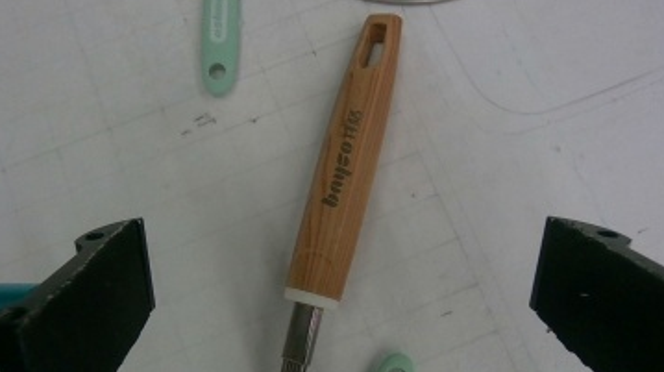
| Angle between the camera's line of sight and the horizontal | 77 deg |
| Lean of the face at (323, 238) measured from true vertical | 80 deg |
